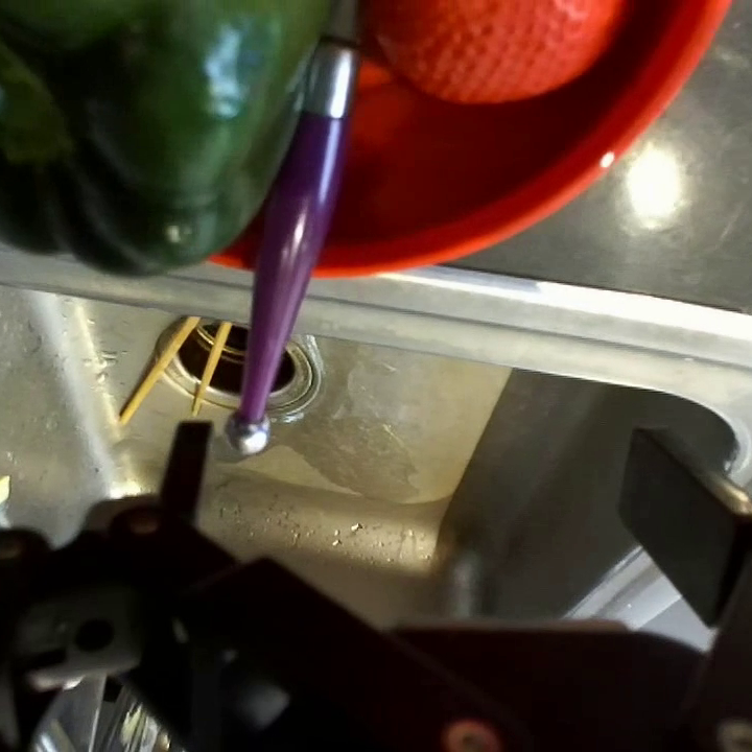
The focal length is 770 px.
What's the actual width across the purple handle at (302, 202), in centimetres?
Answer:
1.3 centimetres
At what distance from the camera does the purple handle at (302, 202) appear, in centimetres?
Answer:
15.8 centimetres
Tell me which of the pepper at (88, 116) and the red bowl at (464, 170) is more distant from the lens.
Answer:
the red bowl
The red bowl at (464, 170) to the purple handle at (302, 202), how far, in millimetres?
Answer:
35 millimetres
